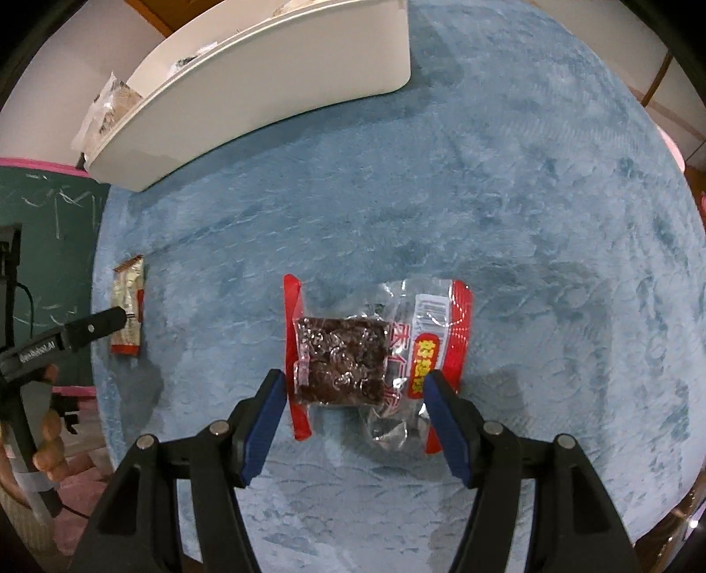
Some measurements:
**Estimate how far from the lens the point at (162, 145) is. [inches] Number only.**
6.0

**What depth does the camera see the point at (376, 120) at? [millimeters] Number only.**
145

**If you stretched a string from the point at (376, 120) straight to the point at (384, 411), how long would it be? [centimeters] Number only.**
17.1

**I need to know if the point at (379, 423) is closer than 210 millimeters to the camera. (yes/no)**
yes

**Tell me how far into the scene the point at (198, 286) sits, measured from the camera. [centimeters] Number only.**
16.3

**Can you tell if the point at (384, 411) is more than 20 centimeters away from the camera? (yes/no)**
no

